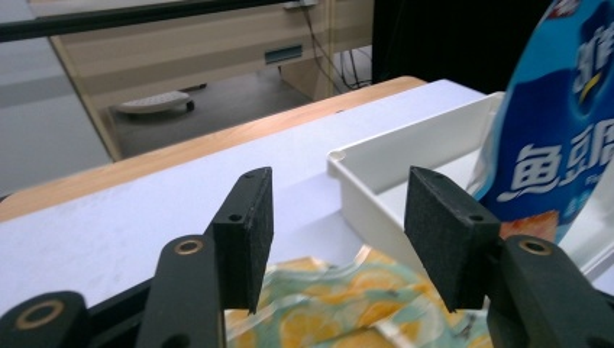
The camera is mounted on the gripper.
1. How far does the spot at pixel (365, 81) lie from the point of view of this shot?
The range from the camera to the spot at pixel (365, 81) is 200.3cm.
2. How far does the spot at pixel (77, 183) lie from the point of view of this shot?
The range from the camera to the spot at pixel (77, 183) is 45.3cm.
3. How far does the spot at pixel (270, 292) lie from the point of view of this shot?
The range from the camera to the spot at pixel (270, 292) is 22.3cm.
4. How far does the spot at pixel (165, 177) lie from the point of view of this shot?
The range from the camera to the spot at pixel (165, 177) is 43.8cm.
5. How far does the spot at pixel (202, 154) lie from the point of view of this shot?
The range from the camera to the spot at pixel (202, 154) is 50.5cm.
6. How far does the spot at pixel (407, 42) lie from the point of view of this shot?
The range from the camera to the spot at pixel (407, 42) is 145.8cm.
